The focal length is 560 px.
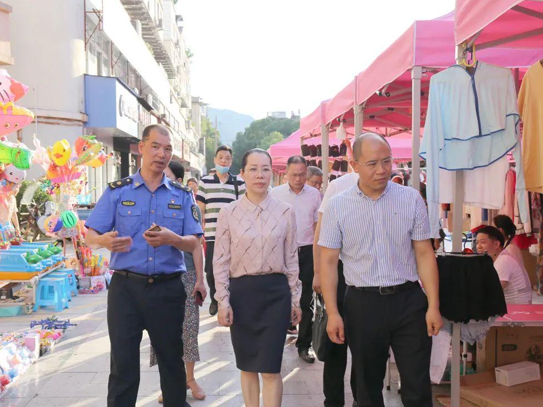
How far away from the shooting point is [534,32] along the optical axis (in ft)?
14.0

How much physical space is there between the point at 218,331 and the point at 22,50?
44.4 feet

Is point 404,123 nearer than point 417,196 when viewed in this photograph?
No

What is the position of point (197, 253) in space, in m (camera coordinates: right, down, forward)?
(-0.50, 0.34, 3.83)

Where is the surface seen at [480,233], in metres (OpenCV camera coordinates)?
(1.94, 0.28, 5.25)

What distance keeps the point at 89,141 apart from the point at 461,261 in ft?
26.7

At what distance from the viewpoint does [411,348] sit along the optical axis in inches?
124

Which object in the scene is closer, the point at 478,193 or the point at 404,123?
the point at 478,193

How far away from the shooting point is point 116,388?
344cm

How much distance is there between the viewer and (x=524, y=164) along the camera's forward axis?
407 centimetres

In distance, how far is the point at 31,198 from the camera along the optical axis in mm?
15946

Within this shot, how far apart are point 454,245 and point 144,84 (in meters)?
27.8

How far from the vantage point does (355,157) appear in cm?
334

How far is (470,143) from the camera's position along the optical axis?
385 cm

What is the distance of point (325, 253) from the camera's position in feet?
11.0

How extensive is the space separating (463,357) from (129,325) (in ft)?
10.0

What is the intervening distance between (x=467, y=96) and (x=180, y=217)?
2105 millimetres

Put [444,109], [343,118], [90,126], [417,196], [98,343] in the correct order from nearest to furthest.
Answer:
1. [417,196]
2. [444,109]
3. [98,343]
4. [343,118]
5. [90,126]

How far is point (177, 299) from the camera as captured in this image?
3630mm

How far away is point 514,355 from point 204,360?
2931mm

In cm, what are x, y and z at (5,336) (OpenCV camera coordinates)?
(-271, 136, 575)

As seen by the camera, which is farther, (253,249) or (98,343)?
(98,343)

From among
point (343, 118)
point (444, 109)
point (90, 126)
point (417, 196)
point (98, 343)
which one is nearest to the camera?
point (417, 196)
